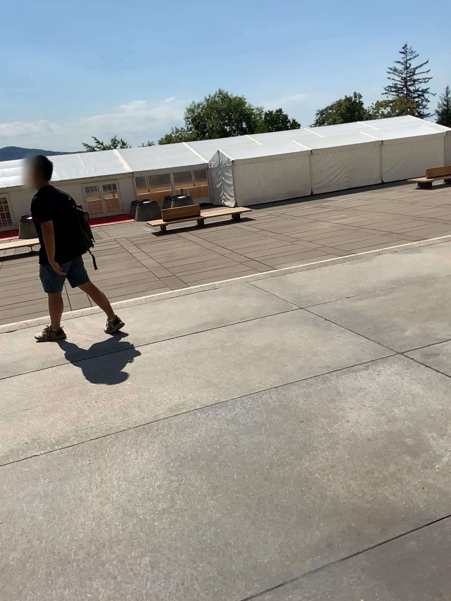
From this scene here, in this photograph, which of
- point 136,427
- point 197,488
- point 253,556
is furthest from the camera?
point 136,427

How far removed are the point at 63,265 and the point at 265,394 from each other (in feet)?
7.75

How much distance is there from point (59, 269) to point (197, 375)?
5.83ft

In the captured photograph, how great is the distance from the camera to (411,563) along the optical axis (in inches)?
69.0

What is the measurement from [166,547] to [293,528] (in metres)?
0.50

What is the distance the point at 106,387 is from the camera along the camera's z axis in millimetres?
3564

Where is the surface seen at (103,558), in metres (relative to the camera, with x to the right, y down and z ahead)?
(-0.47, 1.03, 1.94)

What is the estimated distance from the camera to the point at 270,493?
218 cm

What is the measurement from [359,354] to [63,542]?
2.26 meters

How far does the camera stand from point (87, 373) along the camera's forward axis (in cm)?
378

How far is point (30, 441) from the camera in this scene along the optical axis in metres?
2.89

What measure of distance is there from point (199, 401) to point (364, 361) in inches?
45.7

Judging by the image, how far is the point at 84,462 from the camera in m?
2.62

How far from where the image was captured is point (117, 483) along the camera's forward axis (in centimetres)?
239

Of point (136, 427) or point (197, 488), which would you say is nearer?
point (197, 488)

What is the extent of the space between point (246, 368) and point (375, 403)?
1.00m

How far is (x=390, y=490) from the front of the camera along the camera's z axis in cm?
211

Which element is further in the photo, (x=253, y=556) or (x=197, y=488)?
(x=197, y=488)

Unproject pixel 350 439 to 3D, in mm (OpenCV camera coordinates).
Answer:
(634, 734, 2518)

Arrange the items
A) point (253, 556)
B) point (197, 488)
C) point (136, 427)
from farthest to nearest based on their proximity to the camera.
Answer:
point (136, 427) → point (197, 488) → point (253, 556)

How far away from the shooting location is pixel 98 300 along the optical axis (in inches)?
181

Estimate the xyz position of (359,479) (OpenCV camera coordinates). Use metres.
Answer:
(0.60, 0.82, 2.20)
